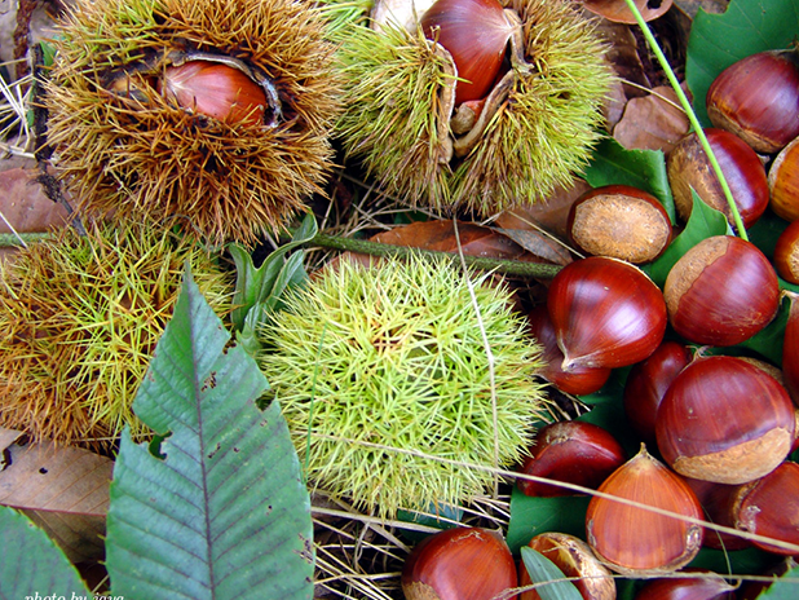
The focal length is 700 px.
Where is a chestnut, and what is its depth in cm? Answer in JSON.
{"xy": [724, 420], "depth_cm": 16.0}
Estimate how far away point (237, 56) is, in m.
0.157
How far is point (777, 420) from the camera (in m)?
0.159
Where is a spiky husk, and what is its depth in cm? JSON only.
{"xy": [177, 139], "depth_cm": 14.8}
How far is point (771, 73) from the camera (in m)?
0.194
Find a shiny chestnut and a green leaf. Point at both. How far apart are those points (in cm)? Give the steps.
Shiny chestnut: pixel (605, 313), depth ≈ 16.9 cm
Green leaf: pixel (758, 32), depth ≈ 20.6 cm
Offset across the image ≈ 9.6 cm
Depth offset = 20.6 - 16.9 = 3.7 cm
Total distance = √(offset across the image² + depth offset²) = √(9.6² + 3.7²) = 10.3 cm
